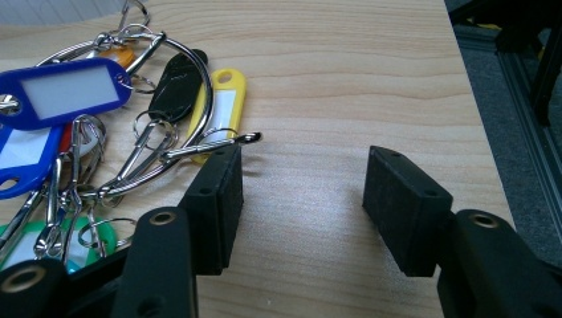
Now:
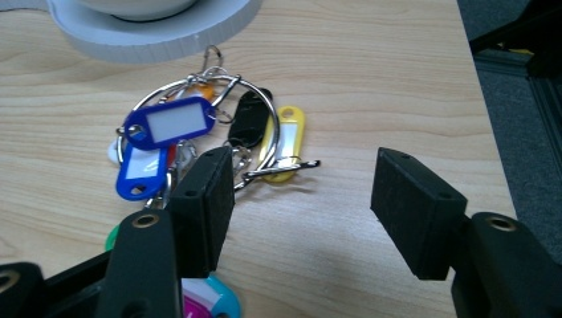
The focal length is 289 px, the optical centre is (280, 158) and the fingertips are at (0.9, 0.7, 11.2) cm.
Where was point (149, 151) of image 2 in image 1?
[32, 132]
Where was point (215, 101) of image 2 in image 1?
[131, 65]
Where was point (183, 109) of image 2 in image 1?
[80, 75]
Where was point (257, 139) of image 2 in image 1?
[184, 111]
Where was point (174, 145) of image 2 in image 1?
[69, 122]
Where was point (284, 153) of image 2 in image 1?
[216, 125]
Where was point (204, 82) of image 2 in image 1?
[121, 44]
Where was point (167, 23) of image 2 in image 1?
out of view
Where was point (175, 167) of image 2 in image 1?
[71, 152]
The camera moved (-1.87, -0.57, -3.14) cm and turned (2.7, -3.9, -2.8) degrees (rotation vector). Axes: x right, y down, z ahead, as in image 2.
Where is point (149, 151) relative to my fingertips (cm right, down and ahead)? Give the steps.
Match in image 1: (32, 132)
Lens distortion: small
Without the rotation = (32, 132) rotated by (-2.7, 3.9, 2.8) degrees = (66, 136)
Disparity in x = 66 − 149 = -83 px
Pixels from centre = 66 − 280 = -214 px
Depth = (focal length × move right − pixels from centre × move ahead) ÷ disparity = (289 × (-1.87) − (-214) × (-3.14)) ÷ (-83) = (-540.43 − 671.96) ÷ (-83) = -1212.39 ÷ (-83) = 14.6 cm
Right of the camera = (x − centre x) × depth ÷ focal length = (149 − 280) × 14.6 ÷ 289 = -6.6 cm
Down from the camera = (y − centre y) × depth ÷ focal length = (151 − 158) × 14.6 ÷ 289 = -0.4 cm
Offset = (right, down, depth) − fingertips = (-6.6, -0.4, 14.6) − (0.9, 0.7, 11.2) = (-7.5, -1.1, 3.4) cm
Between the fingers? no
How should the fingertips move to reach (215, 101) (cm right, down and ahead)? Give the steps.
Match in image 1: (131, 65)
Lens distortion: small
Without the rotation = (131, 65) rotated by (-2.7, 3.9, 2.8) degrees = (161, 76)
Disparity in x = 161 − 215 = -54 px
Pixels from centre = 161 − 280 = -119 px
Depth = (focal length × move right − pixels from centre × move ahead) ÷ disparity = (289 × (-1.87) − (-119) × (-3.14)) ÷ (-54) = (-540.43 − 373.66) ÷ (-54) = -914.09 ÷ (-54) = 16.9 cm
Right of the camera = (x − centre x) × depth ÷ focal length = (215 − 280) × 16.9 ÷ 289 = -3.8 cm
Down from the camera = (y − centre y) × depth ÷ focal length = (101 − 158) × 16.9 ÷ 289 = -3.3 cm
Offset = (right, down, depth) − fingertips = (-3.8, -3.3, 16.9) − (0.9, 0.7, 11.2) = (-4.7, -4.0, 5.7) cm
Between the fingers? no
